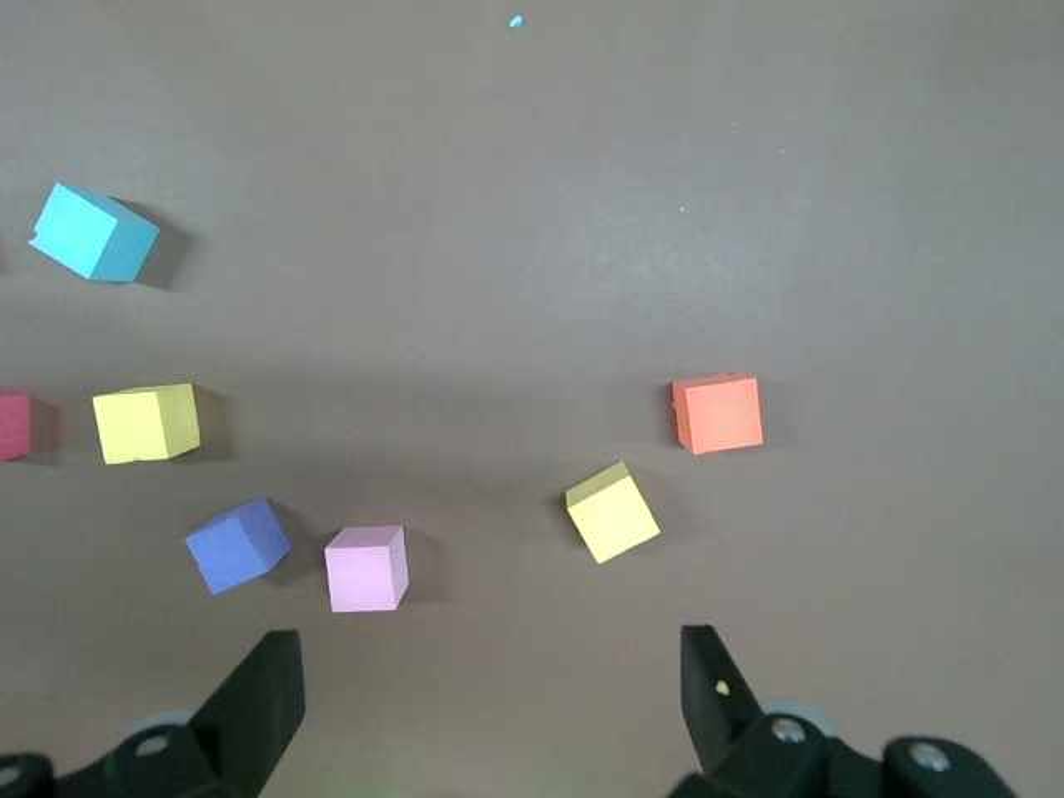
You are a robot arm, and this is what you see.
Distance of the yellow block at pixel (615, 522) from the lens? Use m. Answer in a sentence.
From where the picture was taken, the yellow block at pixel (615, 522) is about 0.570 metres away.
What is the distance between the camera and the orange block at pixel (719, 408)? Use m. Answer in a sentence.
Measured from the camera, the orange block at pixel (719, 408) is 0.552 metres away.
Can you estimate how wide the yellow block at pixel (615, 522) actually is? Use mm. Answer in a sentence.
Width-wise, the yellow block at pixel (615, 522) comes in at 63 millimetres.
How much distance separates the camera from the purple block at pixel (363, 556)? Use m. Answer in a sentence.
From the viewpoint of this photo, the purple block at pixel (363, 556) is 0.579 metres away.
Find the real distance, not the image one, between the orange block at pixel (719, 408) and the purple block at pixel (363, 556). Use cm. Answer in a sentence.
The purple block at pixel (363, 556) lies at a distance from the orange block at pixel (719, 408) of about 34.1 centimetres.
